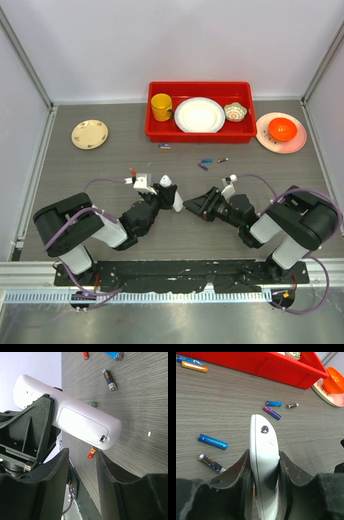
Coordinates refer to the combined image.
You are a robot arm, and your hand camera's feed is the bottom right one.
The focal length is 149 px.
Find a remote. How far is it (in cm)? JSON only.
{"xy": [264, 455], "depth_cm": 9.7}
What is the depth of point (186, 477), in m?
0.182
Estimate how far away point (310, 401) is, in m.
0.459
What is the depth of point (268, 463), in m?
0.100
